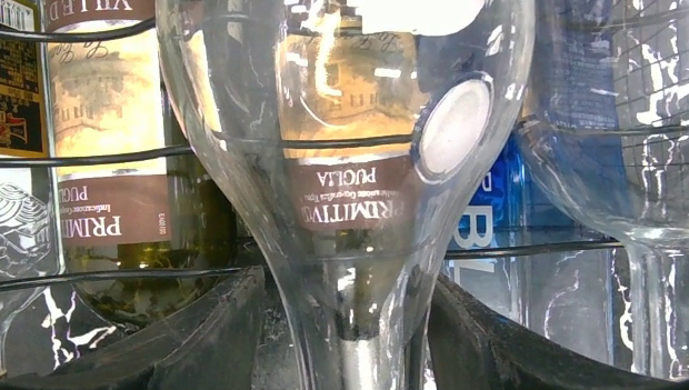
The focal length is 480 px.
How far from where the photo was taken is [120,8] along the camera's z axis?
187mm

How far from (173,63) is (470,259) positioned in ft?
0.507

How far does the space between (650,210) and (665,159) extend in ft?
0.044

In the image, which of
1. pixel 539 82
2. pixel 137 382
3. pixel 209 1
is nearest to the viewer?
pixel 137 382

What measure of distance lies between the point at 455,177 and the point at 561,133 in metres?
0.033

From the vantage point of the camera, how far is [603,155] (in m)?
0.120

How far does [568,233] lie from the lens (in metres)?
0.205

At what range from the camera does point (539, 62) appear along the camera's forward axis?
0.126 m

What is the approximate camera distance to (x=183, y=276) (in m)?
0.198

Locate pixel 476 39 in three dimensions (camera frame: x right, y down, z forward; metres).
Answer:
(0.030, -0.035, 0.111)

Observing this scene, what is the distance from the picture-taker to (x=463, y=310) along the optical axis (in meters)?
0.107

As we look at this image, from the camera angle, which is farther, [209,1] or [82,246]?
[82,246]

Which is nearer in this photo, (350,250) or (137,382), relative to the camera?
(137,382)

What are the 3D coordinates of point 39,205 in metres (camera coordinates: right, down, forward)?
(-0.139, 0.005, 0.219)

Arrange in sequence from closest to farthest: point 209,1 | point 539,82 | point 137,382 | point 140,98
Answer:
1. point 137,382
2. point 209,1
3. point 539,82
4. point 140,98

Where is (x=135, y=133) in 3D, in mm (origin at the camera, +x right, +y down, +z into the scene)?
(-80, -23, 186)

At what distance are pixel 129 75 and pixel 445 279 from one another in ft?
0.462

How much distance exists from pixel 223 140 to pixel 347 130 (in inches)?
1.14

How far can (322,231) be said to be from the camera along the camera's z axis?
0.368ft

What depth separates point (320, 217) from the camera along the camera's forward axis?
0.111m

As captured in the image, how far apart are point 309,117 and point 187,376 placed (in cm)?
5.8

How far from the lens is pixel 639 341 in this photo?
0.441 feet

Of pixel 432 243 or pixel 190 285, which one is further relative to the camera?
pixel 190 285
